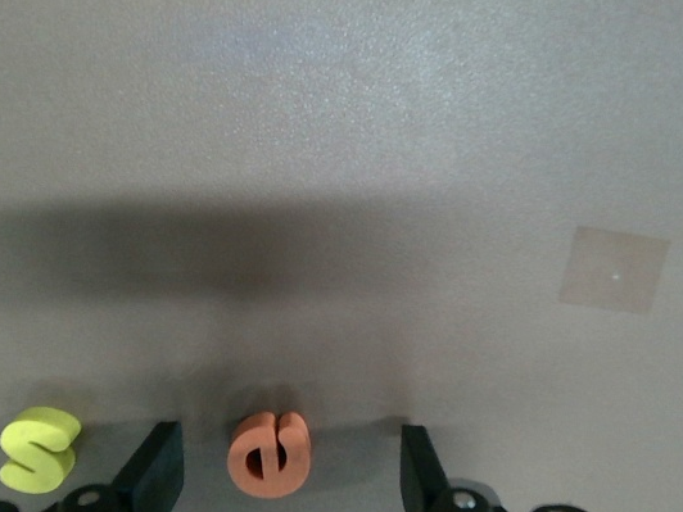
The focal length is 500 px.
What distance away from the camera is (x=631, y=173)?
0.15 m

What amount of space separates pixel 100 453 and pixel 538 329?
0.471 feet

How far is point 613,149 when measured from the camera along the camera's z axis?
14.6cm

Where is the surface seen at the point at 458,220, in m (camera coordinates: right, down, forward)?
(0.034, -0.011, 0.147)

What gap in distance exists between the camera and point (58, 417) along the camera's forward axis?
14.7 cm

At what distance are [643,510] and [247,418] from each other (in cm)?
13.8

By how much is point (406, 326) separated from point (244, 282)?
5.1 centimetres

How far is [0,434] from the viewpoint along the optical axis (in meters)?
0.15

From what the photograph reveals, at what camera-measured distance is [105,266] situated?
14.3 centimetres

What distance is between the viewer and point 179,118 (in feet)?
0.45

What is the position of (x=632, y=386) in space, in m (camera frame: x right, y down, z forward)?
(0.094, 0.042, 0.161)

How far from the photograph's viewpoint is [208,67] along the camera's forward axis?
0.14m

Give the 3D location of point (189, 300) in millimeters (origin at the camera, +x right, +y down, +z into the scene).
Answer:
(-45, 13, 147)

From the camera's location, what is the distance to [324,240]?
146mm

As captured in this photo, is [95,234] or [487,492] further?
[487,492]

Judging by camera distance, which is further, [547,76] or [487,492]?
[487,492]

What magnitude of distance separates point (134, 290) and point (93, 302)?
13 mm

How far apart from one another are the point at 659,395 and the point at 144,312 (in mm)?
165

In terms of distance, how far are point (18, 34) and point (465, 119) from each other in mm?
124

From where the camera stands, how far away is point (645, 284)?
154 millimetres

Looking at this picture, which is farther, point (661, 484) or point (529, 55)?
point (661, 484)
